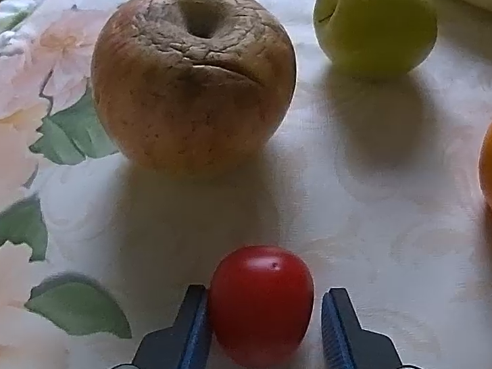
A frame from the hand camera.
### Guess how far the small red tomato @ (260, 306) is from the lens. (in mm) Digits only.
102

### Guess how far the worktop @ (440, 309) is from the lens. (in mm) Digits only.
125

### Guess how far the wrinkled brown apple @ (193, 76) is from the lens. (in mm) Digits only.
109

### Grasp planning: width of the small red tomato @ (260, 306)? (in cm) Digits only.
2.8

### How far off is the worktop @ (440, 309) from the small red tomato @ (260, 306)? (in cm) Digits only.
6.3

